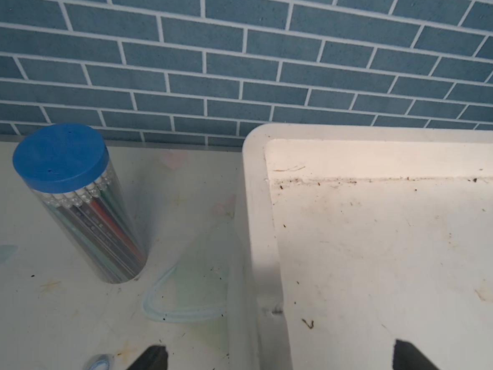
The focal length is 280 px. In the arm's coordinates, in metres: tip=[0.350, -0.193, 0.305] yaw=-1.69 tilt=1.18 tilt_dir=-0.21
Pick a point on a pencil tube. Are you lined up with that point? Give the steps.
Pencil tube: pixel (81, 202)
Going straight down, the gripper lands at: (261, 367)
Gap right in the picture ≈ -0.155 m
Gap up in the picture ≈ 0.133 m
Picture right, in the arm's axes = (cos(yaw), sin(yaw)) = (cos(-1.69), sin(-1.69)) = (-0.119, -0.993)
Picture up, in the arm's axes = (-sin(yaw), cos(yaw)) = (0.993, -0.119)
Move = gap right × picture right + gap up × picture up = -0.155 × (-0.119, -0.993) + 0.133 × (0.993, -0.119) = (0.151, 0.138) m
New position = tip + move = (0.350, -0.193) + (0.151, 0.138) = (0.501, -0.055) m
Distance to move = √(0.151² + 0.138²) = 0.205 m
Lined up (within 0.02 m)? 0.205 ≥ 0.02, so no
